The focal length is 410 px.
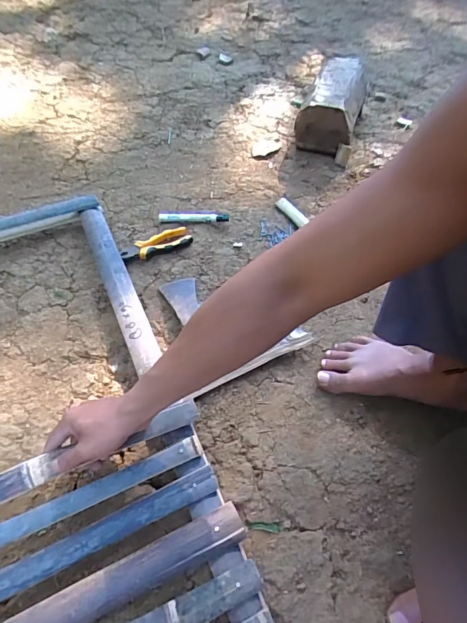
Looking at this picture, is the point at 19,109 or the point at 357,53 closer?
the point at 19,109

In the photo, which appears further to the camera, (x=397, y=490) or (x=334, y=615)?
(x=397, y=490)

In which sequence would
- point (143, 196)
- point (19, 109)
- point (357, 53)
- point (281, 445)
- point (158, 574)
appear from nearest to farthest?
point (158, 574)
point (281, 445)
point (143, 196)
point (19, 109)
point (357, 53)

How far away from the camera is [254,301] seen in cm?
39.3

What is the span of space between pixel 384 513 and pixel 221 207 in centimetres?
63.7

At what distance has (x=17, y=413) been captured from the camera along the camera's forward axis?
1.968 feet

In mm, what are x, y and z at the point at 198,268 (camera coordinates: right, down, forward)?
(-66, -81, 765)

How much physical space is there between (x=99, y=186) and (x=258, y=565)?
789 millimetres

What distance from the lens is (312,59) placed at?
128.9cm

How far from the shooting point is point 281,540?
1.682 feet

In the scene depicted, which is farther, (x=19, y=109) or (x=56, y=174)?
(x=19, y=109)

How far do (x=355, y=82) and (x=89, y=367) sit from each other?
920 mm

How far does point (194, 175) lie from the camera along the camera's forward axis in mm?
949

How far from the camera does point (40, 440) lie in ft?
1.895

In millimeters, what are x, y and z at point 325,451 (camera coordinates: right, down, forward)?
(130, 198, 572)

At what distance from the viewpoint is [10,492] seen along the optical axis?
0.494 metres

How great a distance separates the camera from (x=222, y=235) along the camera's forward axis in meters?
0.818

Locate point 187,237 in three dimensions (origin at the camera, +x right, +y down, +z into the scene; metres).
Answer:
(-0.089, -0.144, 0.789)

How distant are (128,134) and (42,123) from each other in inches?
9.13

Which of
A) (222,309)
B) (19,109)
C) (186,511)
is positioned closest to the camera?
(222,309)

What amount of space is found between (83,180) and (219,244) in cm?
36.9

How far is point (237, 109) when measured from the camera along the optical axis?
3.649ft

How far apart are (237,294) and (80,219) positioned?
0.531m
